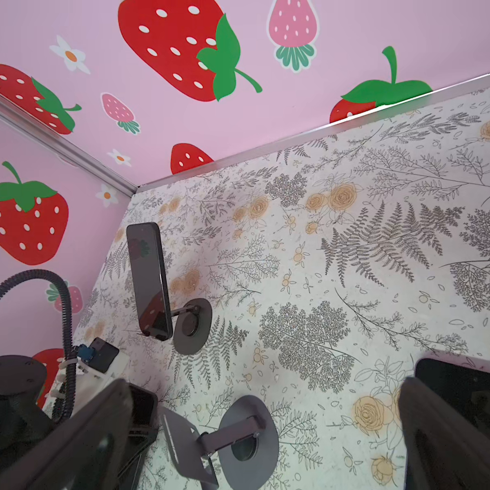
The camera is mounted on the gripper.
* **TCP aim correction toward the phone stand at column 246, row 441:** 22 mm left, 241 mm down.
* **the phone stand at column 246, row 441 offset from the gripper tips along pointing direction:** 121 mm.
